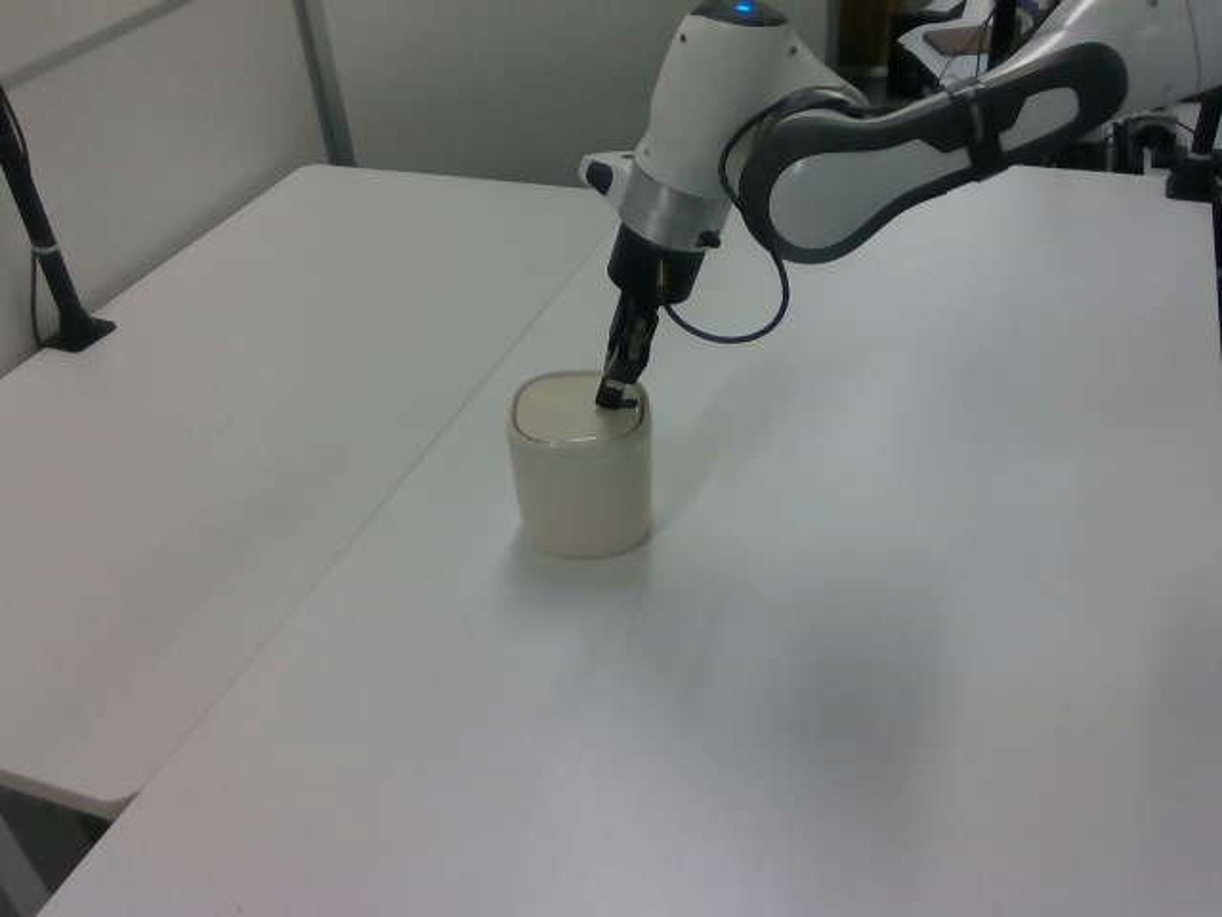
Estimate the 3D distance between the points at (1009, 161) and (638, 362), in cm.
32.4
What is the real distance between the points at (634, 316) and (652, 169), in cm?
12.4
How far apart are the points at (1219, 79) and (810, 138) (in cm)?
28.1
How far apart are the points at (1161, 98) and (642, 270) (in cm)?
38.8
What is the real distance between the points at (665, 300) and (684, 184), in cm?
10.5
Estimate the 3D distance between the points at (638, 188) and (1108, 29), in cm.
34.2
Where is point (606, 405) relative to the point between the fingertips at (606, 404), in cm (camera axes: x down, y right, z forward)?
0.2, 0.0, -1.3
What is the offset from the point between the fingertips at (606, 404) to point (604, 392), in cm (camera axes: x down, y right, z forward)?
-0.9, -0.2, -2.1
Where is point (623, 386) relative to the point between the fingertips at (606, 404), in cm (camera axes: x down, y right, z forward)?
-1.4, 1.5, -2.0
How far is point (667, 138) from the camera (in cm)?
87.3
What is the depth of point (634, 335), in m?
0.959
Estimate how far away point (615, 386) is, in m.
1.029
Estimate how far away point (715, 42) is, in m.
0.826
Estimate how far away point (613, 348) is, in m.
1.001
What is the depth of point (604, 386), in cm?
103.5
